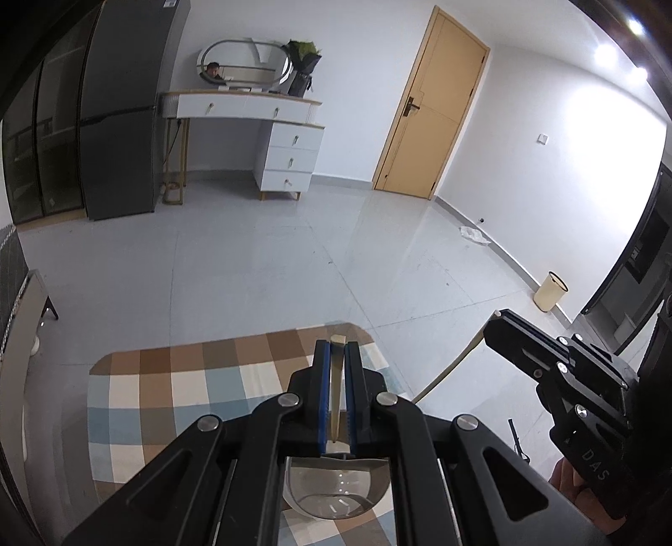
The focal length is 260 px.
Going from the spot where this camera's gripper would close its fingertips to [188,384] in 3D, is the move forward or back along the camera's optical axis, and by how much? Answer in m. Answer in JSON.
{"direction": "forward", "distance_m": 0.225}

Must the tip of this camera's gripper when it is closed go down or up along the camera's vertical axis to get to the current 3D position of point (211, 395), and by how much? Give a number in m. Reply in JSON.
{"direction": "down", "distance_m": 0.140}

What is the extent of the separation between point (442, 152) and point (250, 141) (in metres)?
2.023

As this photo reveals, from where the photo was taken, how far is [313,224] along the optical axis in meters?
1.584

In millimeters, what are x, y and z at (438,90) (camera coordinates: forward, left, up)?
(1851, -1010, 1926)

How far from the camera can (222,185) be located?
168.8 cm

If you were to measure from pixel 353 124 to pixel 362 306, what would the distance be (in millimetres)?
1643

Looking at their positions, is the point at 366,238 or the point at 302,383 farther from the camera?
the point at 366,238

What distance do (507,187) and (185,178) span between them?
2831 mm

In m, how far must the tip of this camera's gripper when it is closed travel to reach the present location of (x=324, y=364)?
0.031

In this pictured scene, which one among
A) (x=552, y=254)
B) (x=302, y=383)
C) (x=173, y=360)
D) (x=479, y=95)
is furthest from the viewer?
(x=479, y=95)

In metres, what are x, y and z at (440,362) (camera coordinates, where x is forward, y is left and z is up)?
(1.012, -0.449, -0.324)

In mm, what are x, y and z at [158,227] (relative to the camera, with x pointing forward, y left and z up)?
(1159, 969, 328)

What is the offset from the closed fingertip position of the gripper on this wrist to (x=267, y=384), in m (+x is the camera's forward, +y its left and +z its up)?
(0.274, 0.114, -0.131)

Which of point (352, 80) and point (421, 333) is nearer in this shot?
point (421, 333)

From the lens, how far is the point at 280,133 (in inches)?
51.97

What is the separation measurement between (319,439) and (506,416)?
122.3 cm

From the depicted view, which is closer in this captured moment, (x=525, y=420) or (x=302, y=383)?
(x=302, y=383)

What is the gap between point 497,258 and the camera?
7.108 ft

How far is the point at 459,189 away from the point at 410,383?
2486 millimetres

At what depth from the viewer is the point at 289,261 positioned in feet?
4.072

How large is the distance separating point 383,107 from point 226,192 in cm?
151.5

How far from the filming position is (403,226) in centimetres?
195.8

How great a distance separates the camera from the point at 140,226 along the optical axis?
111.9 cm

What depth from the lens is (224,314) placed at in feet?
2.973

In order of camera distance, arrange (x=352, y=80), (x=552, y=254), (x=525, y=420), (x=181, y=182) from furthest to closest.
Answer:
(x=552, y=254) > (x=352, y=80) > (x=181, y=182) > (x=525, y=420)

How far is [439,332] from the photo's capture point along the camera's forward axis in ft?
3.798
